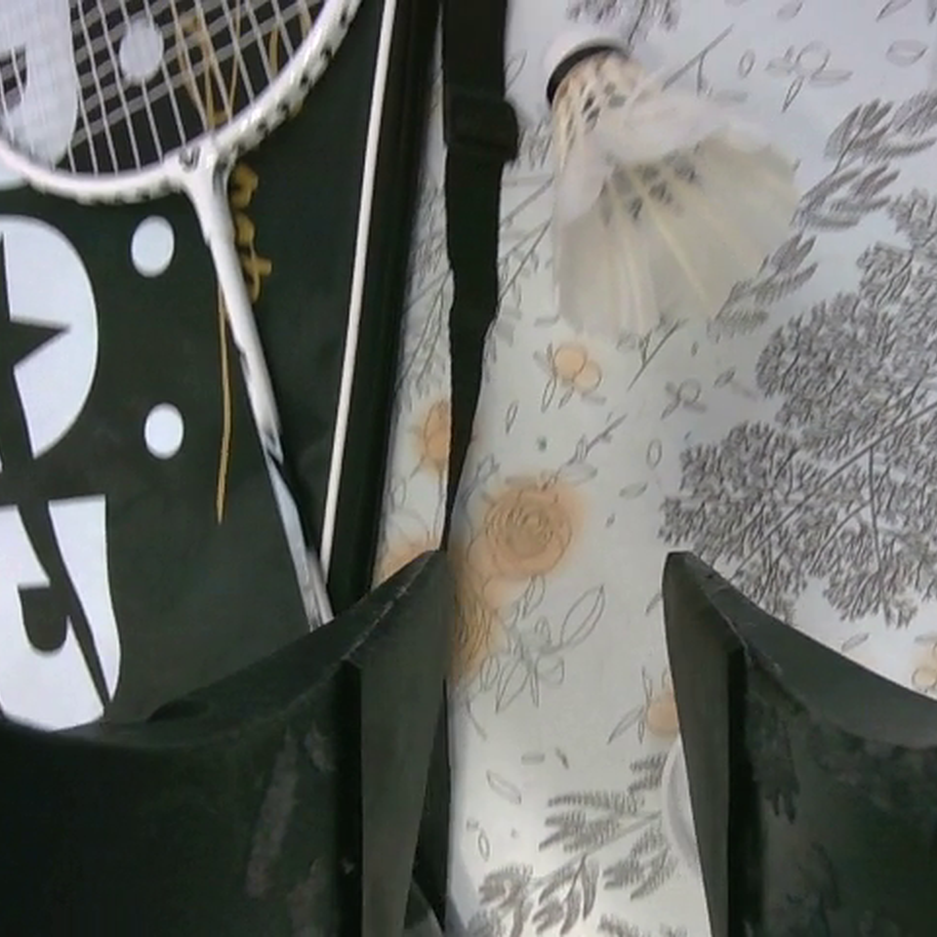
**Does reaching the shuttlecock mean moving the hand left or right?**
Right

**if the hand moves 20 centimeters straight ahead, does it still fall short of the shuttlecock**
Nope

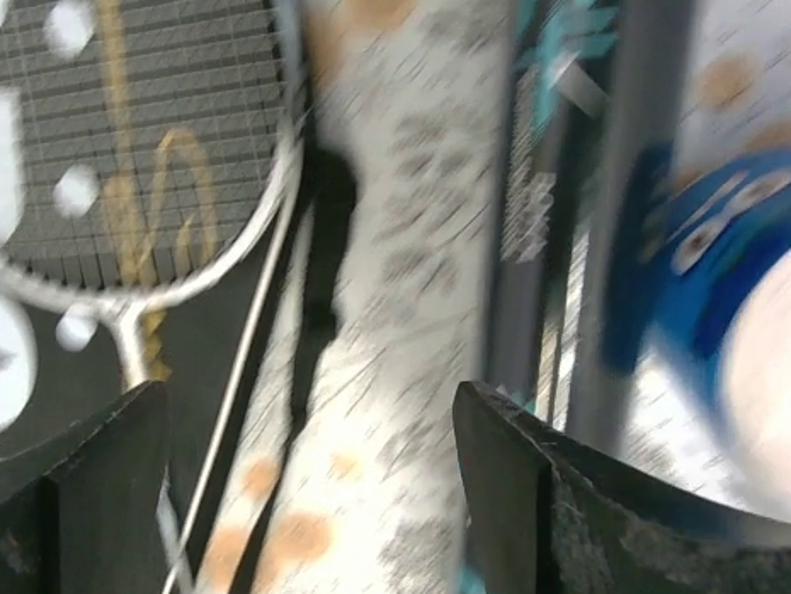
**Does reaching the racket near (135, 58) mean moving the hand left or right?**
Left

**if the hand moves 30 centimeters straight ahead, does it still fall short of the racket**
Nope

